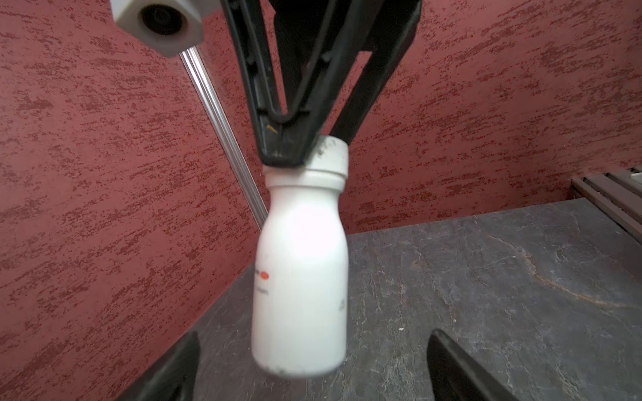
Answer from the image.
Measure how much further back the surface at <491, 243> is relative to the surface at <266, 242>. In centimetres, please.
The surface at <491, 243> is 33.3 centimeters farther back.

how far away is the surface at <150, 247> from the camera in this shot
In centimetres, please.
Somewhere near 50.7 centimeters.

Please tell me whether the surface at <128, 233> or the surface at <67, 240> is farther from the camera.
The surface at <128, 233>, I'd say.

What's the straight distance from the surface at <145, 312> over to the surface at <266, 242> (centimetres)?
It's about 54.5 centimeters.

distance from camera to the surface at <611, 52> (centimetres)?
Estimated at 41.0 centimeters.

Give me the depth of the surface at <145, 312>. In centimetres, please.
Depth: 47.9 centimeters.

